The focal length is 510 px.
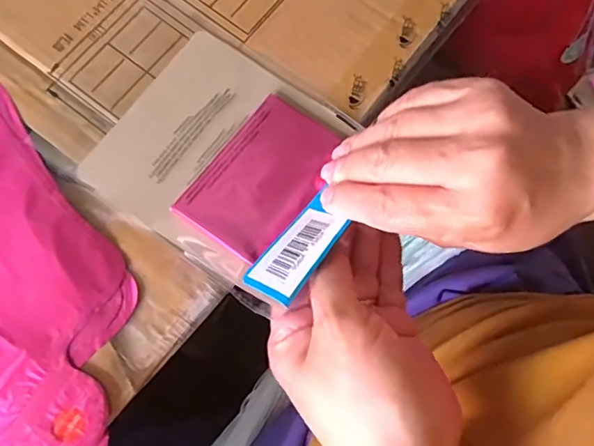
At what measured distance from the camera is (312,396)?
0.703 ft

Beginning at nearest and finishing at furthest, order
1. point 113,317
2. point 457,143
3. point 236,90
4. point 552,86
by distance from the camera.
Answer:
point 457,143, point 113,317, point 236,90, point 552,86

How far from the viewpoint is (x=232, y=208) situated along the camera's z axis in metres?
0.264

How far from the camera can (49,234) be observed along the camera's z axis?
27.1cm

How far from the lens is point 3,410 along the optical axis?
0.801ft

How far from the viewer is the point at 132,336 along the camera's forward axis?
0.262 m

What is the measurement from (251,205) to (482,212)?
0.117 metres

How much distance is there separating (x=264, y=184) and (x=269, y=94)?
0.058 meters

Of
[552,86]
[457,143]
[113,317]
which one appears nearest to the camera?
[457,143]

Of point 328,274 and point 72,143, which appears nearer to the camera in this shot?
point 328,274

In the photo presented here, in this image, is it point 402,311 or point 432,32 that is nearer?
point 402,311

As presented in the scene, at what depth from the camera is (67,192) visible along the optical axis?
280 millimetres

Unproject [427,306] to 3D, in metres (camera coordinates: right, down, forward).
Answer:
(0.105, 0.067, 0.405)

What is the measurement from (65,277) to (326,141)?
157 millimetres

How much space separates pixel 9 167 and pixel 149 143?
0.253 feet

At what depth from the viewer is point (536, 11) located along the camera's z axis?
574mm

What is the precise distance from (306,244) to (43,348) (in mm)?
142

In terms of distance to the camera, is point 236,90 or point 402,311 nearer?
point 402,311

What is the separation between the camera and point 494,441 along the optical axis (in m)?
0.237

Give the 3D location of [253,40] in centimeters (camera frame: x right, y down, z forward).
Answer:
(-2.7, -11.1, 30.7)

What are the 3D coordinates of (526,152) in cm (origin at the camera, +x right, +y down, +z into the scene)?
(9.6, -3.0, 21.1)

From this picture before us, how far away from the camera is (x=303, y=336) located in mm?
231

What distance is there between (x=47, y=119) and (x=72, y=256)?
8.4 centimetres
